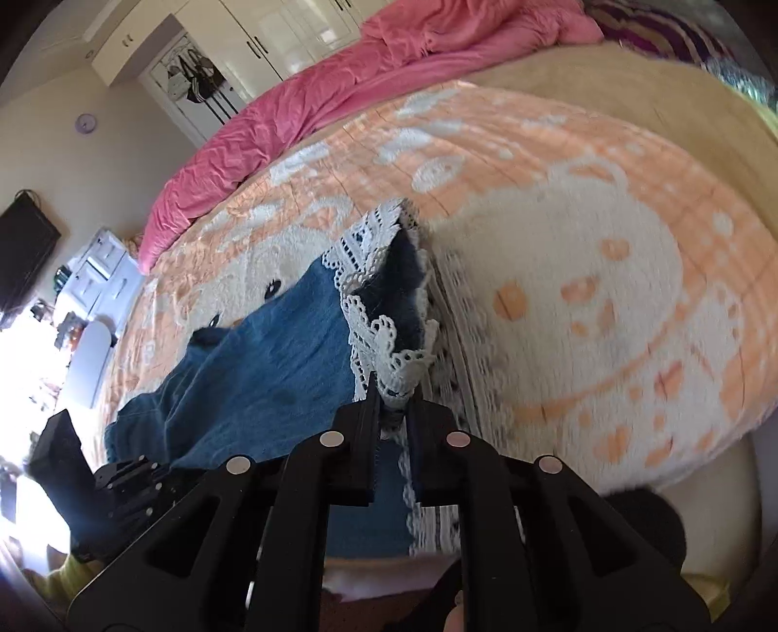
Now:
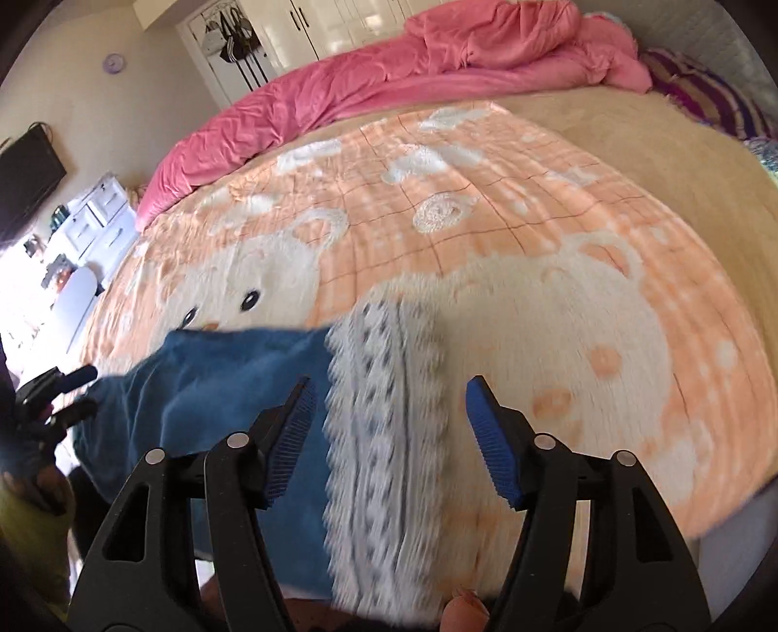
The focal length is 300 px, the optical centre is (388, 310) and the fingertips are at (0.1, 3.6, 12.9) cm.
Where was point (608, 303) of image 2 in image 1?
[603, 207]
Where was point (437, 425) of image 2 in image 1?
[480, 324]
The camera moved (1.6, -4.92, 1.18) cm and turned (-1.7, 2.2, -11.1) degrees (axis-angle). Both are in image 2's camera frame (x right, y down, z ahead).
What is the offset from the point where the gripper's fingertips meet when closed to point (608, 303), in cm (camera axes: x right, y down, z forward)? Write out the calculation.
Same point in image 1: (603, 207)
Lens distortion: too large to triangulate
Depth by eye ~ 17.6 cm
Right of the camera ~ 16.0 cm
Down from the camera ~ -0.5 cm
Offset = (right, down, depth) - fingertips = (16.0, -0.5, 17.6) - (0.1, 3.6, 12.9) = (15.9, -4.1, 4.7) cm
Would closing now pinch that exact spot? no
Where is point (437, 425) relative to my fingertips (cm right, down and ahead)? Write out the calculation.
Same point in image 1: (480, 324)
Lens distortion: small
Corrected for the turn = (480, 324) rotated by (1.7, -2.2, 11.1) degrees = (464, 331)
Disparity in y = 331 - 425 = -94 px
Pixels from centre = 331 - 310 = 21 px
Depth = (focal length * move down - pixels from centre * move ahead) / disparity = (300 * (-4.92) - 21 * 1.18) / (-94) = (-1476 - 24.78) / (-94) = -1500.78 / (-94) = 16.0 cm
Right of the camera ~ 2.8 cm
Down from the camera ~ 6.6 cm
Offset = (right, down, depth) - fingertips = (2.8, 6.6, 16.0) - (0.1, 3.6, 12.9) = (2.7, 3.0, 3.1) cm
Would closing now pinch that exact spot? no
